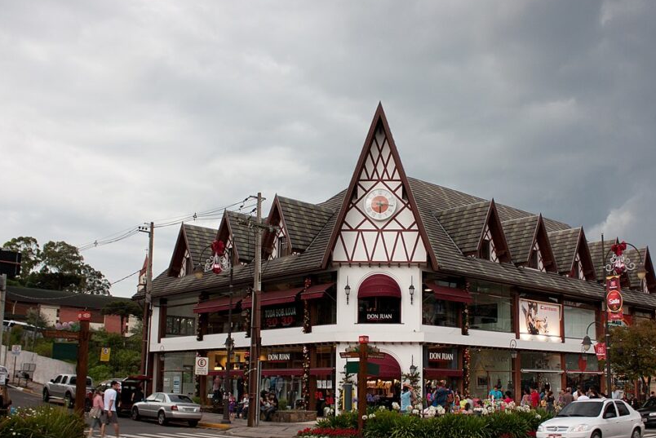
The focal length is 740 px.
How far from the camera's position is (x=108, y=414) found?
82.0ft

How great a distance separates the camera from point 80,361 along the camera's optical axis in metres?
19.0

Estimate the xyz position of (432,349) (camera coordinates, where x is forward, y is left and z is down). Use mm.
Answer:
(35626, -5133, 6400)

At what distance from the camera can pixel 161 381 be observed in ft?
162

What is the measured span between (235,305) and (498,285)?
14.9 metres

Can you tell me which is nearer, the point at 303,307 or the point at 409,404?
the point at 409,404

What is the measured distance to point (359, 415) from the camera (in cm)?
2422

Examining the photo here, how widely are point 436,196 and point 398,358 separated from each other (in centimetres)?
1370

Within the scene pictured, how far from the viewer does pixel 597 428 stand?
19.7m

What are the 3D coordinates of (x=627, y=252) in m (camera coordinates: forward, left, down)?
(53.17, -22.11, 2.47)

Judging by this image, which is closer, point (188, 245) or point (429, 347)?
point (429, 347)

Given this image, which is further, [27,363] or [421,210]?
[27,363]

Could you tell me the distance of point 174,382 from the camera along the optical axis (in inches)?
1882

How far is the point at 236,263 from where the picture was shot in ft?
143

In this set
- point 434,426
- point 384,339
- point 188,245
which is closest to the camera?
point 434,426

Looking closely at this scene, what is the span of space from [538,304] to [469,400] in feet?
52.9

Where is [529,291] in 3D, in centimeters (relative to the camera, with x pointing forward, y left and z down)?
(4157, -1160, 417)

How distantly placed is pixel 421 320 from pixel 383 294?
2.22 m

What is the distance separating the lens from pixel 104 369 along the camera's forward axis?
6119 cm

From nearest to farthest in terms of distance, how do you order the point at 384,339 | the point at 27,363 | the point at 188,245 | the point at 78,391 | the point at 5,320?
1. the point at 78,391
2. the point at 384,339
3. the point at 188,245
4. the point at 27,363
5. the point at 5,320

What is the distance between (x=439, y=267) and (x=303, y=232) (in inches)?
332

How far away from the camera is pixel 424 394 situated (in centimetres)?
3336

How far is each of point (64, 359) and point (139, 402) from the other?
30753 millimetres
